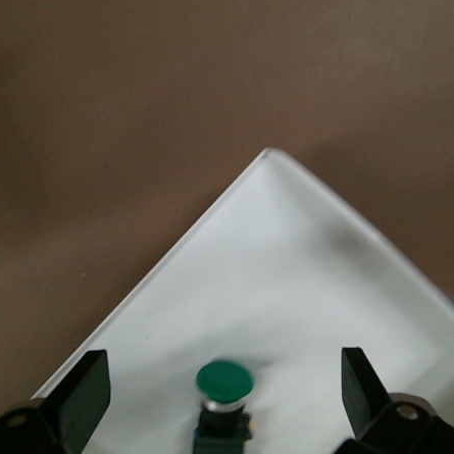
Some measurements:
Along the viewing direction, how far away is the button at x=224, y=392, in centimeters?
29.5 centimeters
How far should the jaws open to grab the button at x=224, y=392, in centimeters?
4.3 centimeters
